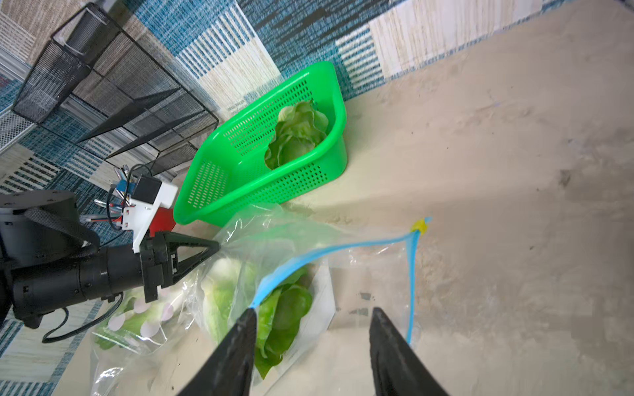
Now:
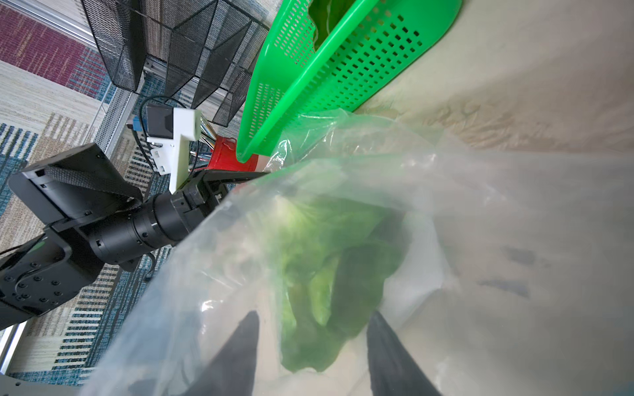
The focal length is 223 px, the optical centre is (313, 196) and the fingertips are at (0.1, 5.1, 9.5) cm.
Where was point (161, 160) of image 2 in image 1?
[129, 217]
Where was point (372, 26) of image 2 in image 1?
[304, 167]
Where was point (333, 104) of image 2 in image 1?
[269, 198]
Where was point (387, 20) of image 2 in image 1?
[312, 166]
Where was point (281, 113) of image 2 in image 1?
[233, 198]
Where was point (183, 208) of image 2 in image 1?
[148, 263]
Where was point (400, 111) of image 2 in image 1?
[312, 211]
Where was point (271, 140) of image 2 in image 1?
[215, 212]
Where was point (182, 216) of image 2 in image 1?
[145, 270]
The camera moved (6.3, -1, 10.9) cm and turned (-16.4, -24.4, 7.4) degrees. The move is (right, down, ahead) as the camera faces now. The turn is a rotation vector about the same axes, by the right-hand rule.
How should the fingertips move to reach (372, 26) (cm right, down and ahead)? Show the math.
Same point in image 1: (304, 167)
Lens distortion: small, but non-square pixels can throw off triangulation
Depth ≈ 18.5 cm
Right of the camera ≈ 4.9 cm
Down from the camera ≈ -13.2 cm
From the fingertips = (right, down, depth) - fingertips = (4.9, -13.2, 18.5) - (0.1, 5.1, 9.5) = (4.8, -18.3, 9.0) cm
Between the fingers? no
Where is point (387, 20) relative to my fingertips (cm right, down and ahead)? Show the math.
Same point in image 1: (312, 166)
Lens distortion: small, but non-square pixels can throw off triangulation
Depth ≈ 18.2 cm
Right of the camera ≈ 6.1 cm
Down from the camera ≈ -13.4 cm
From the fingertips = (right, down, depth) - fingertips = (6.1, -13.4, 18.2) - (0.1, 5.1, 9.5) = (6.0, -18.5, 8.7) cm
Between the fingers? no
